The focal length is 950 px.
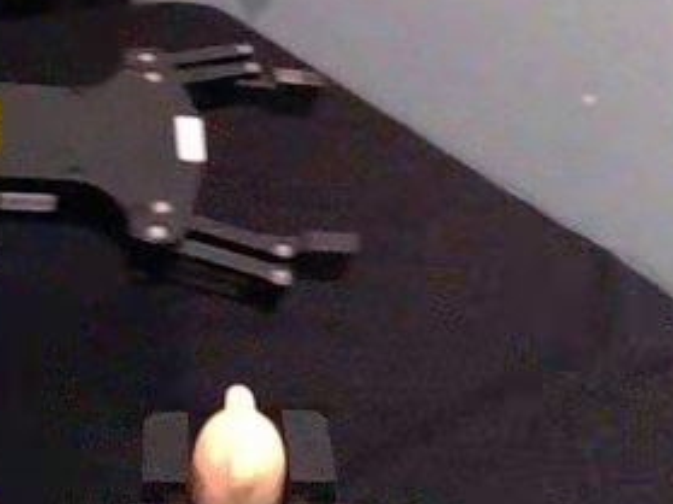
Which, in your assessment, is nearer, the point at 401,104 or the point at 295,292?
the point at 295,292

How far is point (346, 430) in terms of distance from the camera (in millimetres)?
408

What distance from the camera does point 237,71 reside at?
0.351 metres

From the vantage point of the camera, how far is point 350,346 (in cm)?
45.4

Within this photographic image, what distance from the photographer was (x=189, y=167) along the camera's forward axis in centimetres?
31.4

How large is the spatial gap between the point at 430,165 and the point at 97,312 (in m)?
0.251

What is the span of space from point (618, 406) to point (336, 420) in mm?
126

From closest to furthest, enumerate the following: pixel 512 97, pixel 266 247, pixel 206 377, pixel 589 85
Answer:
pixel 266 247
pixel 206 377
pixel 589 85
pixel 512 97

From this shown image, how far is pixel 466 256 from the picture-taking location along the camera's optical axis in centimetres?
52.8

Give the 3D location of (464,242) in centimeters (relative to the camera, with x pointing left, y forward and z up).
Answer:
(-6.8, 54.0, 0.6)

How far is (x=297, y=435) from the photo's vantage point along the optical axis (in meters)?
0.155

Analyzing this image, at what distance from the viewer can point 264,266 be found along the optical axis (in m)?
0.306

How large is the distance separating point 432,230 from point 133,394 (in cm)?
21.0

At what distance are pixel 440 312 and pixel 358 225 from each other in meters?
0.082

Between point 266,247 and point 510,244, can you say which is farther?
point 510,244

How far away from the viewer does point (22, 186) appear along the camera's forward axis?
297 millimetres

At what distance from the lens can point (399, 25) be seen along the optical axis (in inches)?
25.53

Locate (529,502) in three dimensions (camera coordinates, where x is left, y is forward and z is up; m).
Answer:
(-0.072, 0.391, -0.095)

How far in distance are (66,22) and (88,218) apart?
49.6cm

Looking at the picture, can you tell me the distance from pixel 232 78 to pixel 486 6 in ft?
0.908

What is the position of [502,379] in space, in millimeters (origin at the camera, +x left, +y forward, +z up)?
(-73, 449, -56)

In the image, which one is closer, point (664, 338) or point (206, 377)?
point (206, 377)

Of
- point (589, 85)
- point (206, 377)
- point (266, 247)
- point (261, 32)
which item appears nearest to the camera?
point (266, 247)
